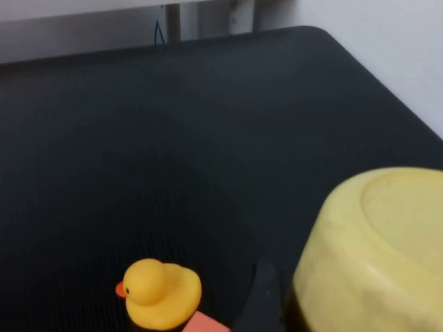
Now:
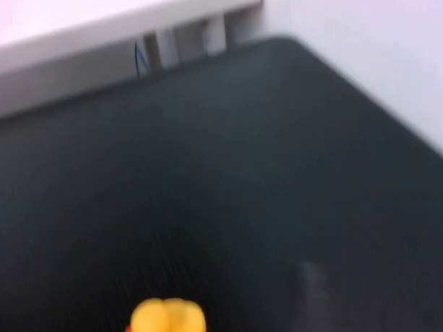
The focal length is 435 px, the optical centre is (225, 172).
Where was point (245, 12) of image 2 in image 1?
out of view
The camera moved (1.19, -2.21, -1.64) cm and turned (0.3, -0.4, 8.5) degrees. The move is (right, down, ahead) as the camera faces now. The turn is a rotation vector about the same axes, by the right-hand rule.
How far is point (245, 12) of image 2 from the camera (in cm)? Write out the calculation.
In image 1: out of view, so can't triangulate
Depth ≈ 71.7 cm
